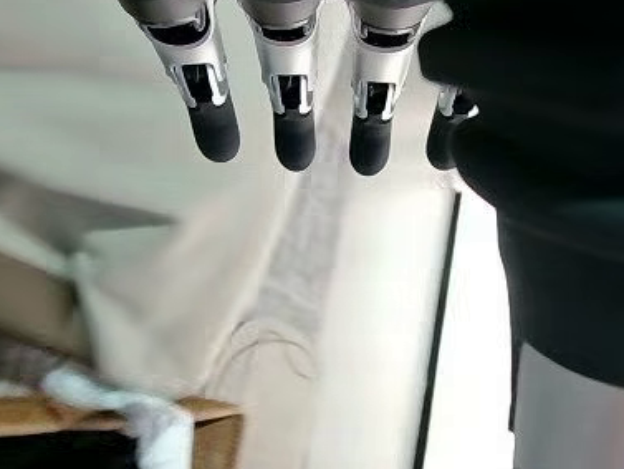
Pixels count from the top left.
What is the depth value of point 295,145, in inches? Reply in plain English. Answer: Point 295,145 sits 7.2 inches from the camera.
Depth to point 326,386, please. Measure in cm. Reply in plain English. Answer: Point 326,386 is at a depth of 133.3 centimetres.
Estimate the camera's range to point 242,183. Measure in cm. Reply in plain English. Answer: Seen from the camera, point 242,183 lies at a depth of 41.7 centimetres.
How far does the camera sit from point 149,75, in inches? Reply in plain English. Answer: The distance from the camera to point 149,75 is 12.5 inches.
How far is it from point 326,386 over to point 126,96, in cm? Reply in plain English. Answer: Taking depth into account, point 326,386 and point 126,96 are 113.5 centimetres apart.
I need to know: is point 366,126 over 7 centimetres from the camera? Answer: yep
